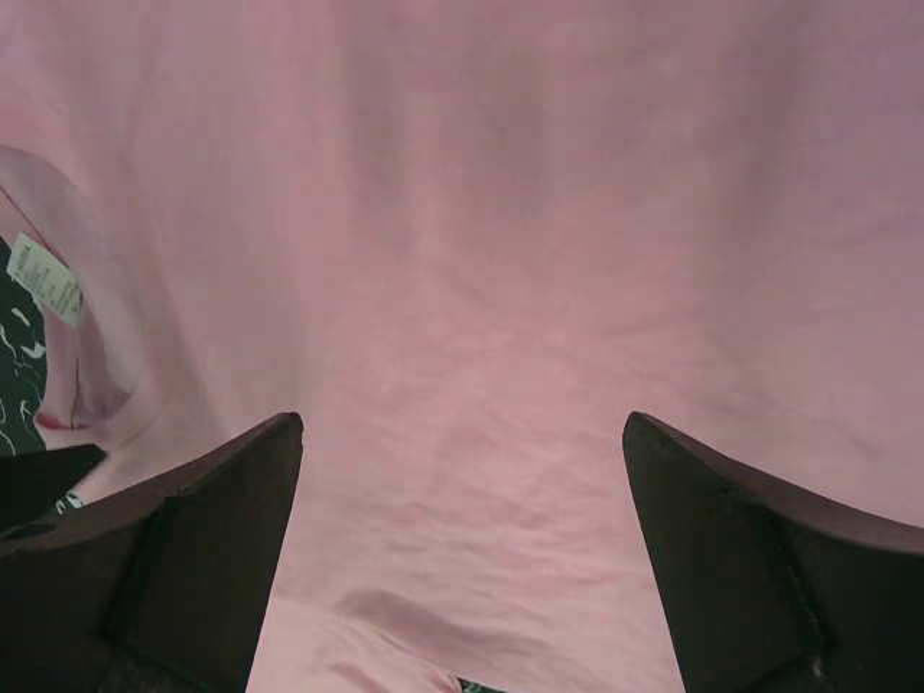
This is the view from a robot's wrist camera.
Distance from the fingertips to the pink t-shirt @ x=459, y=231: 9.9 centimetres.
